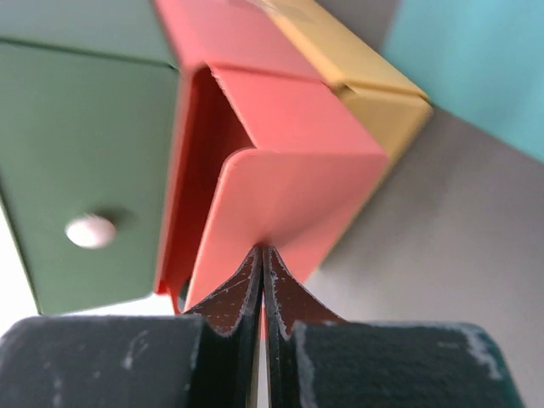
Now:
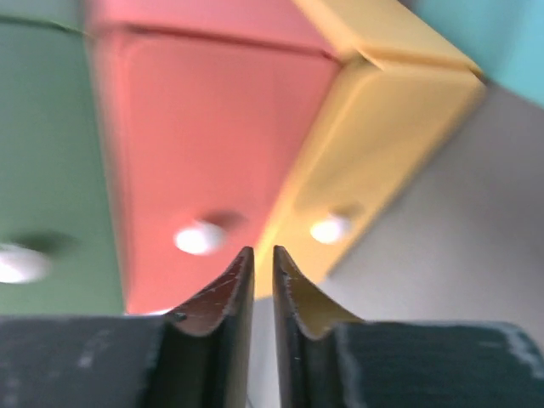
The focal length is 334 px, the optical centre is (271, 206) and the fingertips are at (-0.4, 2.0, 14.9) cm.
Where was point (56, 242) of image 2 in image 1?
[122, 216]
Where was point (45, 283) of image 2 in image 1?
[106, 251]
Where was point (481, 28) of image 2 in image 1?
[426, 67]
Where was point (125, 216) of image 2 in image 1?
[174, 198]
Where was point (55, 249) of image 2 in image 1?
[120, 222]
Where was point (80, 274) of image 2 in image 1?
[131, 247]
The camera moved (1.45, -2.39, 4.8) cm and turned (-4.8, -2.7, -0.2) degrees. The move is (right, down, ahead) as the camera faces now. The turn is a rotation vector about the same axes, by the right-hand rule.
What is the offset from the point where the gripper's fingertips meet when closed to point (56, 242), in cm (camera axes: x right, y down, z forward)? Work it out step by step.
Same point in image 1: (122, 216)
Lens distortion: small
With the camera's turn undone = (122, 216) rotated by (4.8, 2.7, 0.2) degrees = (140, 188)
Parallax in x = 140 − 56 = 84 px
Pixels from centre = 140 − 271 = -131 px
Depth = (focal length × move right − pixels from centre × move ahead) / parallax = (334 × 1.45 − (-131) × 4.8) / 84 = (484.3 − (-628.8)) / 84 = 1113.1 / 84 = 13.3 cm
Right of the camera = (x − centre x) × depth / focal length = (56 − 271) × 13.3 / 334 = -8.6 cm
Down from the camera = (y − centre y) × depth / focal length = (242 − 206) × 13.3 / 334 = 1.4 cm
From the fingertips = (right, down, depth) − fingertips = (-8.6, 1.4, 13.3) − (-0.4, 2.0, 14.9) = (-8.2, -0.6, -1.6) cm
Between the fingers? no
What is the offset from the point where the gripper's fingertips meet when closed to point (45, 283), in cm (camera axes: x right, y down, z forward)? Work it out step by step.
Same point in image 1: (106, 251)
Lens distortion: small
With the camera's turn undone = (106, 251) rotated by (4.8, 2.7, 0.2) degrees = (126, 222)
Parallax in x = 126 − 45 = 81 px
Pixels from centre = 126 − 271 = -145 px
Depth = (focal length × move right − pixels from centre × move ahead) / parallax = (334 × 1.45 − (-145) × 4.8) / 81 = (484.3 − (-696)) / 81 = 1180.3 / 81 = 14.6 cm
Right of the camera = (x − centre x) × depth / focal length = (45 − 271) × 14.6 / 334 = -9.9 cm
Down from the camera = (y − centre y) × depth / focal length = (283 − 206) × 14.6 / 334 = 3.4 cm
From the fingertips = (right, down, depth) − fingertips = (-9.9, 3.4, 14.6) − (-0.4, 2.0, 14.9) = (-9.5, 1.4, -0.3) cm
Between the fingers? no
